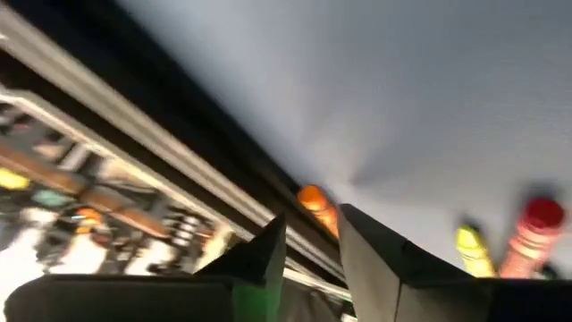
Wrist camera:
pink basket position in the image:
not in the image
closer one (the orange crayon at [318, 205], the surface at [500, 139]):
the surface at [500, 139]
